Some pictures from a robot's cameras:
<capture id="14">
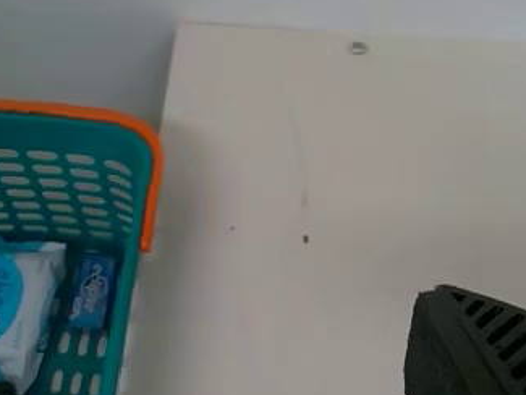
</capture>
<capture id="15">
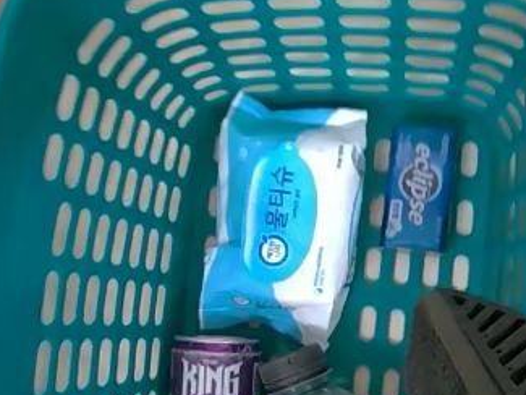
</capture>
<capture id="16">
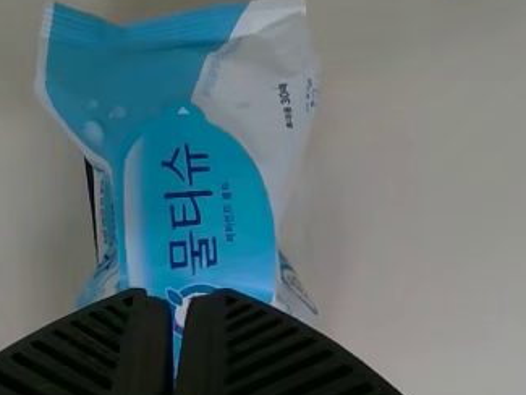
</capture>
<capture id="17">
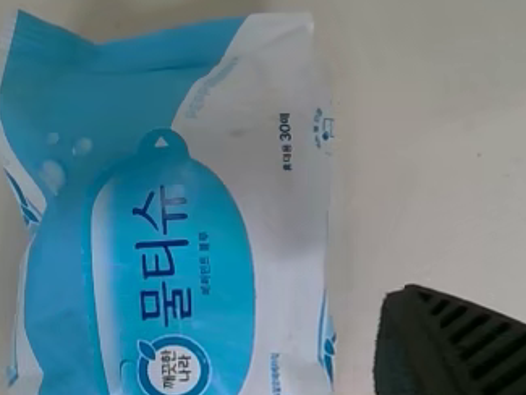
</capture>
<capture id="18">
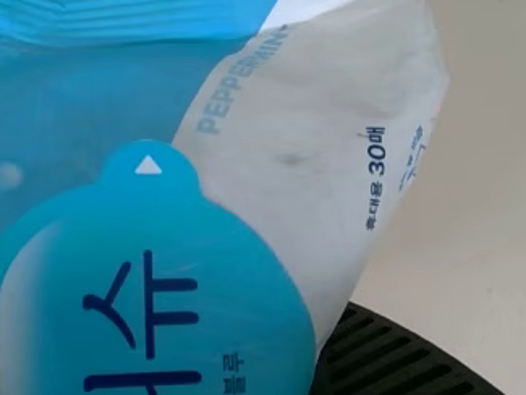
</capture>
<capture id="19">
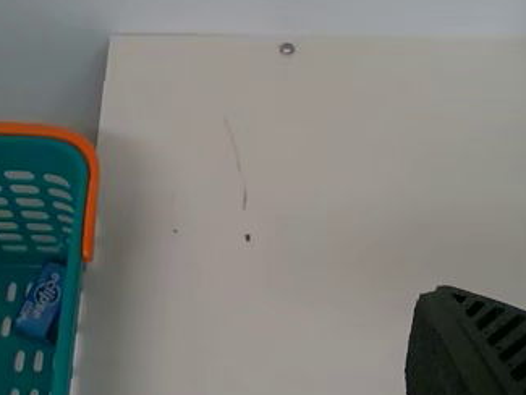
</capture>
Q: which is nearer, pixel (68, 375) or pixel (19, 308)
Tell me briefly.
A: The nearer one is pixel (68, 375).
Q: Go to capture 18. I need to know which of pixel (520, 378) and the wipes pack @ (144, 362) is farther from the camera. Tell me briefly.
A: That would be pixel (520, 378).
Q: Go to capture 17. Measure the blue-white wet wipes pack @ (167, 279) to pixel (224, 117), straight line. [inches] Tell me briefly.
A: Around 1.6 inches.
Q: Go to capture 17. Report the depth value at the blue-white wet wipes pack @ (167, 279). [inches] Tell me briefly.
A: 5.8 inches or so.
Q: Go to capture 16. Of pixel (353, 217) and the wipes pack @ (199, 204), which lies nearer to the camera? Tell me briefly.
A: The wipes pack @ (199, 204) is nearer the lens.
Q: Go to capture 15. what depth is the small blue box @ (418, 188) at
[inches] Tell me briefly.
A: Its depth is about 15.4 inches.
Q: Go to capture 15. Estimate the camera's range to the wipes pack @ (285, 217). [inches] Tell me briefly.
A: I'd say 14.8 inches.
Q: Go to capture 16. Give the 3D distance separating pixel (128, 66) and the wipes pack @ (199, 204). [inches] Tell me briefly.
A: About 2.0 inches, straight-line.
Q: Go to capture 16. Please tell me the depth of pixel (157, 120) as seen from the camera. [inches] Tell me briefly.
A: About 6.9 inches from the camera.
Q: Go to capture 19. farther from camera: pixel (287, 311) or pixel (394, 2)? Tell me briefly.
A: Pixel (394, 2), I'd say.
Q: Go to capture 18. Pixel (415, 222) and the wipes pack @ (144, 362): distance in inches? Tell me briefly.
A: Around 3.9 inches.
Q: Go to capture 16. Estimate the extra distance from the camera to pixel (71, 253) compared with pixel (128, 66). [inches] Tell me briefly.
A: 1.6 inches.
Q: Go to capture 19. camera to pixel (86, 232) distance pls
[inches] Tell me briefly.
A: 16.7 inches or so.
